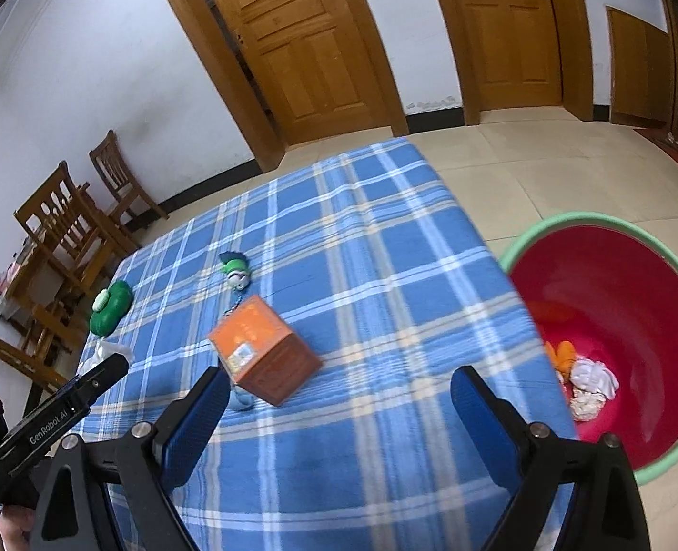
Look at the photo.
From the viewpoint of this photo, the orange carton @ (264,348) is 15 centimetres away.
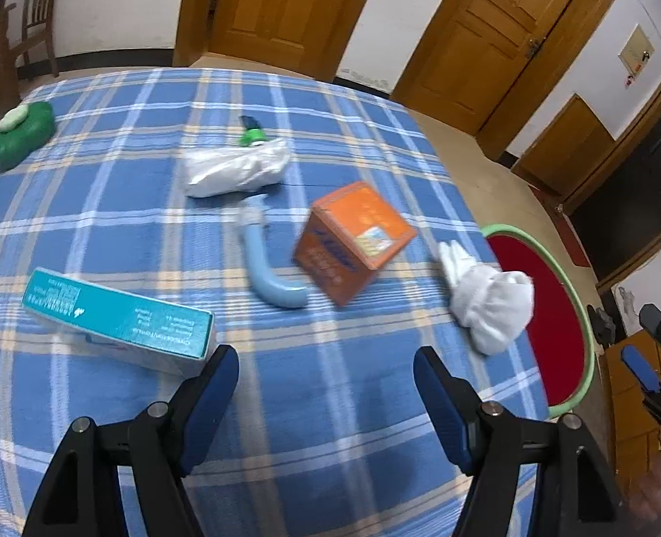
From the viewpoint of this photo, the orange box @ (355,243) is 14 centimetres away.
